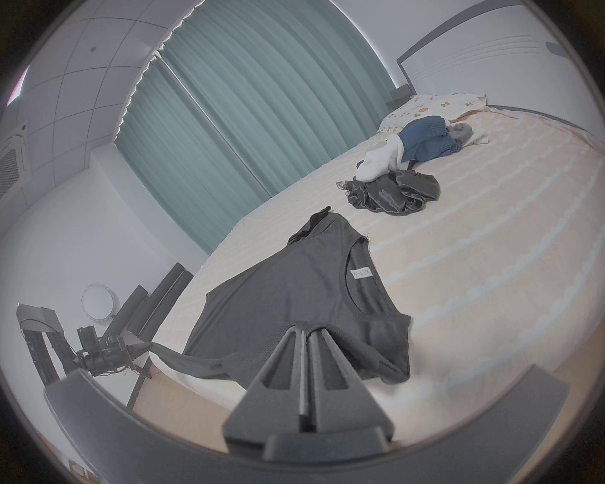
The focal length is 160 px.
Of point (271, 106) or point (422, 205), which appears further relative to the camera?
point (271, 106)

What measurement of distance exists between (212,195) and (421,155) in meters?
2.218

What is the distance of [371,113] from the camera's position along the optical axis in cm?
124.1

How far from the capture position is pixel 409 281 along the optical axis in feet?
0.659

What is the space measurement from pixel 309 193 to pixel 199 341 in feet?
2.529

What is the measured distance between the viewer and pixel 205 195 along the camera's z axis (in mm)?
1941

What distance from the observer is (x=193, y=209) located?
2.074m

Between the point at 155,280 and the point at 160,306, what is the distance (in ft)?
1.316

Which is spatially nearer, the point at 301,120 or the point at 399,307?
the point at 399,307

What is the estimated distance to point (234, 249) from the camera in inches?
35.28

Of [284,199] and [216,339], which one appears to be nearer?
[216,339]

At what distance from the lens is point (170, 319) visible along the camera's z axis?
69.8cm

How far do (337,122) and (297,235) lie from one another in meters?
1.443

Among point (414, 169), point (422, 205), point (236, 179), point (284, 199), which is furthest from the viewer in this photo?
point (236, 179)

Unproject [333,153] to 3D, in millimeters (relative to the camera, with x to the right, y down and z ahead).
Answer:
(317, -893, 1512)

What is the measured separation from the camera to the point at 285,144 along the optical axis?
1.506m

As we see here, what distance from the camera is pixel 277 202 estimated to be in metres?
1.141

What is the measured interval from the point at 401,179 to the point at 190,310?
904 mm

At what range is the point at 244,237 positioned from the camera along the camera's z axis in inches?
37.33

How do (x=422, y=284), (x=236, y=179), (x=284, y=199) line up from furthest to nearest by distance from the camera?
1. (x=236, y=179)
2. (x=284, y=199)
3. (x=422, y=284)

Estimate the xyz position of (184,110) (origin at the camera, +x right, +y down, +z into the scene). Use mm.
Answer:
(-1321, -1471, 1257)

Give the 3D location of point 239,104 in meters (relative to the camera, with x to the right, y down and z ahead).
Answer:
(-0.619, -1.367, 1.267)

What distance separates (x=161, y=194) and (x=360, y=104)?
2.806 meters
